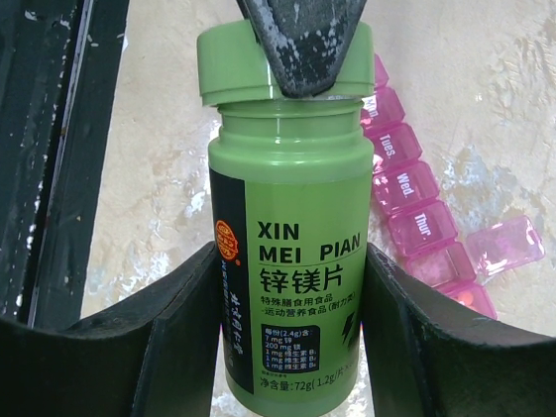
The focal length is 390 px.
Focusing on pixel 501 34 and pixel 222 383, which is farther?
pixel 501 34

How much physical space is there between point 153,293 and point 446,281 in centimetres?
21.4

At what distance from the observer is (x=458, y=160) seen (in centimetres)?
27.3

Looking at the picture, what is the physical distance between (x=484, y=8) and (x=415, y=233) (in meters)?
0.195

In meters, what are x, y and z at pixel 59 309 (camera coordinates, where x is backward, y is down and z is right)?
(-0.284, 0.072, -0.156)

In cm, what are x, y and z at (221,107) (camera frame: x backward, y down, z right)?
(-10.2, -2.6, -1.5)

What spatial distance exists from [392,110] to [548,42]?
5.75 inches

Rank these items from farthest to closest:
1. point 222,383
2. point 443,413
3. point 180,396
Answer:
1. point 222,383
2. point 180,396
3. point 443,413

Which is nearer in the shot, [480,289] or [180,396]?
[180,396]

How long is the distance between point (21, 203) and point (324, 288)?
0.265 meters

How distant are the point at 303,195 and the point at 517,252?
0.191 meters

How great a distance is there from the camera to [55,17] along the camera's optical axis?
1.026 feet

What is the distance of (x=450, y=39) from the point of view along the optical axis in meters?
0.291

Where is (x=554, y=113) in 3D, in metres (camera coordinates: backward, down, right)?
(-0.275, -0.070, 0.204)

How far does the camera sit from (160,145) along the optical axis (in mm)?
290

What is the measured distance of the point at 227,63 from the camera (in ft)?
0.302

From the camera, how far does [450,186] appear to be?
0.270 metres

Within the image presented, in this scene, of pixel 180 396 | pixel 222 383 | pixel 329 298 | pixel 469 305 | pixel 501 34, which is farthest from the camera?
pixel 501 34

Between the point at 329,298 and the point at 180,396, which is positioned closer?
the point at 180,396

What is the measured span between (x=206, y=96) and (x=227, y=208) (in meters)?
0.030

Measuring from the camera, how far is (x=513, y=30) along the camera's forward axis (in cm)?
28.9

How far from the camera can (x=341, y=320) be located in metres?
0.117

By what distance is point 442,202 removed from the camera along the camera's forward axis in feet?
0.811
